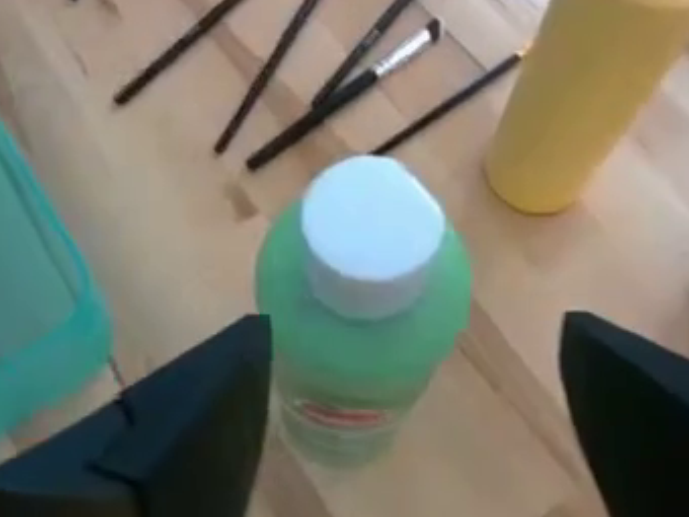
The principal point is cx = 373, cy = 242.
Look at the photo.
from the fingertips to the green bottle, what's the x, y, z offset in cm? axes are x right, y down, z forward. (-1.2, -1.3, 1.0)
